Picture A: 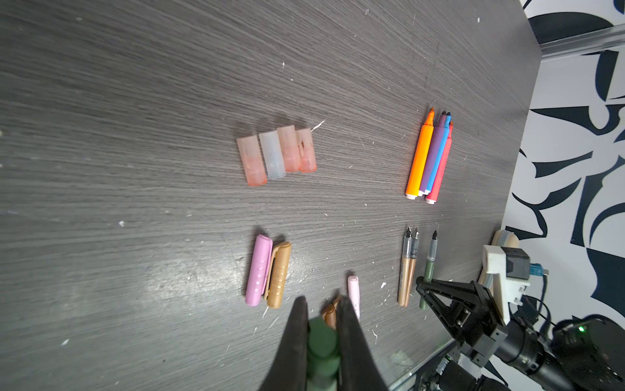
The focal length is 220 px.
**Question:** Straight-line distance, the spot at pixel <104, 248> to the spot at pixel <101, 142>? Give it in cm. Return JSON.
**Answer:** {"value_cm": 6.1}

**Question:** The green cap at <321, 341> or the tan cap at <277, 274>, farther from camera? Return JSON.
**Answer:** {"value": "tan cap"}

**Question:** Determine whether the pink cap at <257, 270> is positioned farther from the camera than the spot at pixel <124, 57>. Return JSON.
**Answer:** {"value": true}

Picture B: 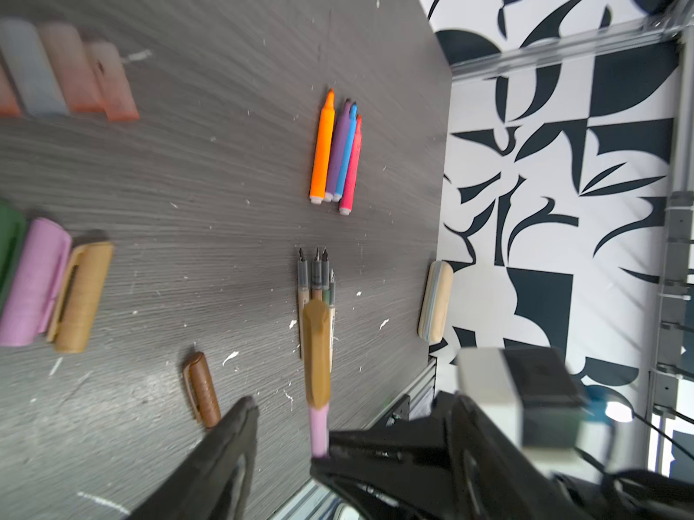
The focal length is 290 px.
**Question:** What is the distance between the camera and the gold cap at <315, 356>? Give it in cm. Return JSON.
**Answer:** {"value_cm": 13.7}

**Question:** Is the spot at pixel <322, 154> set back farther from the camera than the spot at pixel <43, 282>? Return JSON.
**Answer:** {"value": true}

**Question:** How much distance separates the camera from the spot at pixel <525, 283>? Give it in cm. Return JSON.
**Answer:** {"value_cm": 69.5}

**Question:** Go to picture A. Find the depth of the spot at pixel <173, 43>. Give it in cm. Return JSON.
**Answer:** {"value_cm": 14.0}

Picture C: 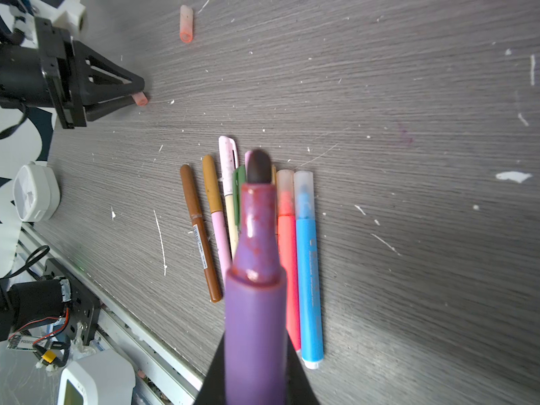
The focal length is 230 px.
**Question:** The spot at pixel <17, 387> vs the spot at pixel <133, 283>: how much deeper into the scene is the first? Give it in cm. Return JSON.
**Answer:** {"value_cm": 12.0}

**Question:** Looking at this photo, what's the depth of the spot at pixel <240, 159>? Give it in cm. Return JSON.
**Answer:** {"value_cm": 22.3}

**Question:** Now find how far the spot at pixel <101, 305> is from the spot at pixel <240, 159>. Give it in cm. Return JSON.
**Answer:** {"value_cm": 29.3}

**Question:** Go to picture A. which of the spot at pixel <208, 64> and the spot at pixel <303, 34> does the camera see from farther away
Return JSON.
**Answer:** {"value": "spot at pixel <303, 34>"}

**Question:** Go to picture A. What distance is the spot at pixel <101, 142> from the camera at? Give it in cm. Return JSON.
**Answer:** {"value_cm": 12.8}

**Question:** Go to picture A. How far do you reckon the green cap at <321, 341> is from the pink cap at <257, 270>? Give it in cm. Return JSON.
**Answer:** {"value_cm": 13.1}

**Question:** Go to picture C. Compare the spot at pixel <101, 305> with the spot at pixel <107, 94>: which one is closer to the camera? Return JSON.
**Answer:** {"value": "spot at pixel <107, 94>"}

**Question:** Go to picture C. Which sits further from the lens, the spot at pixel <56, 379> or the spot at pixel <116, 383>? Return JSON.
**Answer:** {"value": "spot at pixel <56, 379>"}

